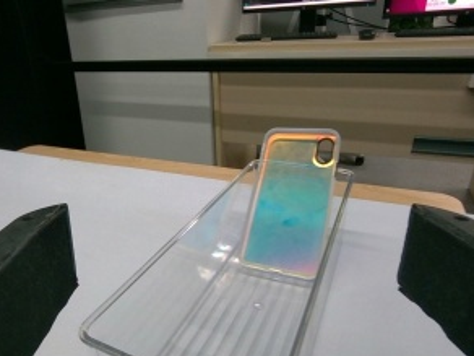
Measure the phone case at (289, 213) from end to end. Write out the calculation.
Actual size ≈ 14.5 cm
Edge pixels: (278, 272), (307, 128)
Apparent size = √((307 − 278)² + (272 − 128)²) = 147 px
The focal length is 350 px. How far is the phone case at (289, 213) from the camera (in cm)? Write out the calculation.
Depth = focal length × actual size ÷ apparent size = 350 × 14.5 ÷ 147 = 34.5 cm
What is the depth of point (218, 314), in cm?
26.9
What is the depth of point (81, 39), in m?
1.715
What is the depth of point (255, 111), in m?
1.532
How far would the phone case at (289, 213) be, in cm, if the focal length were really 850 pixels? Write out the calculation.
Depth = focal length × actual size ÷ apparent size = 850 × 14.5 ÷ 147 = 83.8 cm
